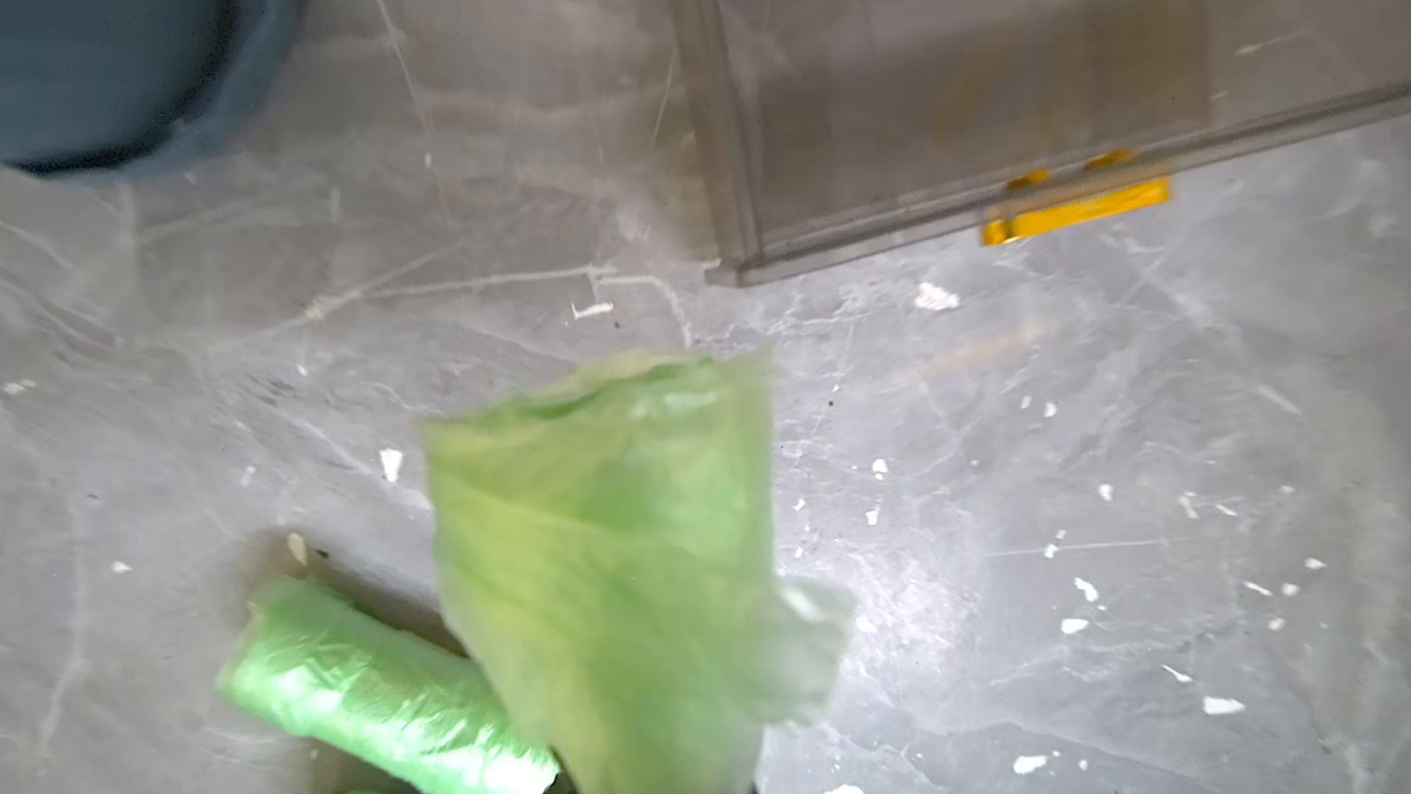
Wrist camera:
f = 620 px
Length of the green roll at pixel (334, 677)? 4.1 in
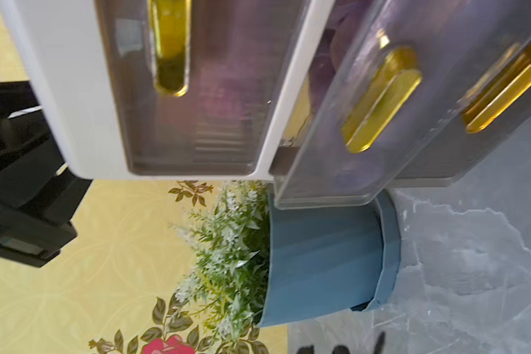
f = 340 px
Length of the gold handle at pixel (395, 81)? 1.8 in
